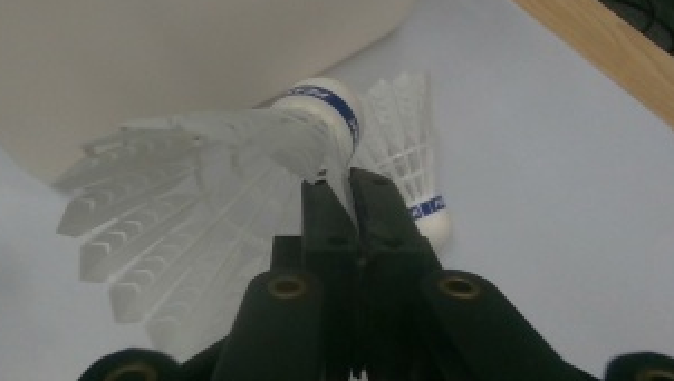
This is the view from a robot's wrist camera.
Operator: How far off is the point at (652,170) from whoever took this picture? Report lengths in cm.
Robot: about 30.2 cm
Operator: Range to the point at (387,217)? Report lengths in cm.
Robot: about 9.1 cm
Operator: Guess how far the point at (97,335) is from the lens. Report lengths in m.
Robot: about 0.194 m
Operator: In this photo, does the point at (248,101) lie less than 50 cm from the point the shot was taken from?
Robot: yes
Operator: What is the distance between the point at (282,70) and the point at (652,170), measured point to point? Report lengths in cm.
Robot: about 22.7 cm
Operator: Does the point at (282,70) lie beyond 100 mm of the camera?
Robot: yes
